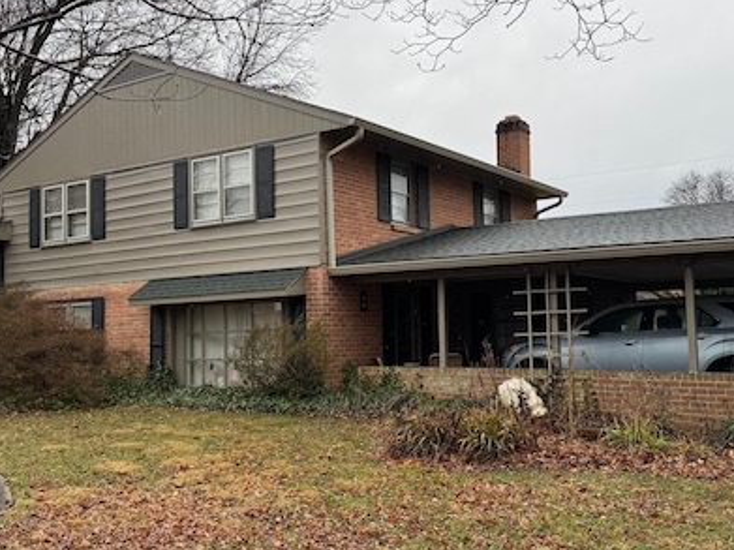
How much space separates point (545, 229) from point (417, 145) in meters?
2.92

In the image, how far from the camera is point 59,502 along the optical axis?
7.58 m

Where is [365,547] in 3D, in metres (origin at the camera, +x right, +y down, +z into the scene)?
(-0.01, 2.04, 6.00)

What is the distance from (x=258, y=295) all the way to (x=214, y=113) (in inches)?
156

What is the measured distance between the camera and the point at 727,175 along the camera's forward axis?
56.6 metres

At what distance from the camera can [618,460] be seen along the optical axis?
9046 mm

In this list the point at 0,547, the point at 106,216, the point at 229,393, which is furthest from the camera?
the point at 106,216

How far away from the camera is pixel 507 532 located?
6.34 meters

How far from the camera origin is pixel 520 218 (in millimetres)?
20969

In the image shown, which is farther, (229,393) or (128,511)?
(229,393)

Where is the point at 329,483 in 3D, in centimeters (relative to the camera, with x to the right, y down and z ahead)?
(-38, 212, 818)

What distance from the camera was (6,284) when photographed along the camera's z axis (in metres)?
19.4

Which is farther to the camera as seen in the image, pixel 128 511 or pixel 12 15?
pixel 12 15

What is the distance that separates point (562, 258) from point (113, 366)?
9509 mm

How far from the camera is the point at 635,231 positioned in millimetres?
12116

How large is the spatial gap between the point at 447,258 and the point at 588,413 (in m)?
3.39

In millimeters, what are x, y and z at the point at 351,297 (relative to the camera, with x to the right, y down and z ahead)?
(-272, 416, 14831)

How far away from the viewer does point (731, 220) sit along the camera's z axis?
37.8ft

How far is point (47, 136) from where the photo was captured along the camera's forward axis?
62.6 feet

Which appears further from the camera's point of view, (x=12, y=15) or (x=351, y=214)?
(x=12, y=15)

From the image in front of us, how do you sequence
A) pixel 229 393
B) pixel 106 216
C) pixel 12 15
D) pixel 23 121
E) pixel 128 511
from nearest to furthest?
1. pixel 128 511
2. pixel 229 393
3. pixel 106 216
4. pixel 12 15
5. pixel 23 121

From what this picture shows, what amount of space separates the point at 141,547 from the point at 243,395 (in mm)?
8227

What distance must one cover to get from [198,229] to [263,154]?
2.25 meters
